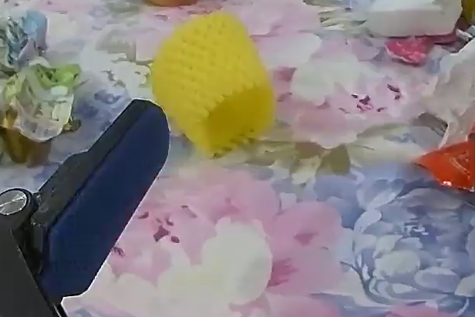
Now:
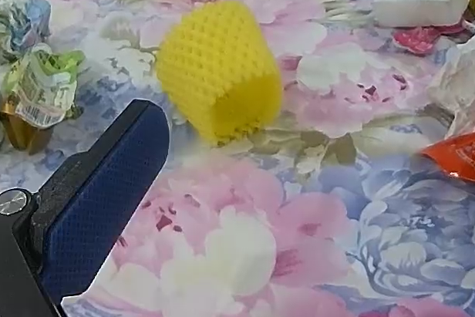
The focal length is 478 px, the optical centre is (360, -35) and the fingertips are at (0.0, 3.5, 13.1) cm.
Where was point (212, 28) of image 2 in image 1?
[203, 41]
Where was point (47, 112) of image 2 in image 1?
[45, 126]
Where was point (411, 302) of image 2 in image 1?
[405, 310]
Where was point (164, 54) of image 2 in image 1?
[158, 67]
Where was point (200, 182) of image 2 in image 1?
[197, 193]
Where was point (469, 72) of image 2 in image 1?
[462, 81]
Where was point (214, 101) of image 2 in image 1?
[208, 113]
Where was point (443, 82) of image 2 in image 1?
[437, 91]
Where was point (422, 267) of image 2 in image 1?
[417, 274]
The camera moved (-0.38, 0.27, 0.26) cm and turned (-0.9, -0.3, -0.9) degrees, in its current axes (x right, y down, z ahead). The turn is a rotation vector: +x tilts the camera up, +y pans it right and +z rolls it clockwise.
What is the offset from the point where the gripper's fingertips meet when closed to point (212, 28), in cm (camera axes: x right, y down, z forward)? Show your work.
Match in image 1: (203, 41)
Lens distortion: small
With the camera's turn undone = (203, 41) rotated by (0.9, 0.3, 0.9) degrees = (205, 31)
Disparity in x = 205 − 212 = -7 px, too small to triangulate
Estimated depth ≈ 29.1 cm
Right of the camera ≈ -9.4 cm
Down from the camera ≈ 4.0 cm
From the fingertips = (right, down, depth) − fingertips = (-9.4, 4.0, 29.1) − (0.0, 3.5, 13.1) = (-9.4, 0.5, 16.0) cm
Would the fingertips close on that exact spot? no
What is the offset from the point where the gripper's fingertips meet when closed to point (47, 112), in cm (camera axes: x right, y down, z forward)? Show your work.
Match in image 1: (45, 126)
Lens distortion: too large to triangulate
Estimated depth ≈ 25.0 cm
Right of the camera ≈ -20.3 cm
Down from the camera ≈ 9.5 cm
From the fingertips = (right, down, depth) − fingertips = (-20.3, 9.5, 25.0) − (0.0, 3.5, 13.1) = (-20.3, 6.0, 11.9) cm
Would the fingertips close on that exact spot? no
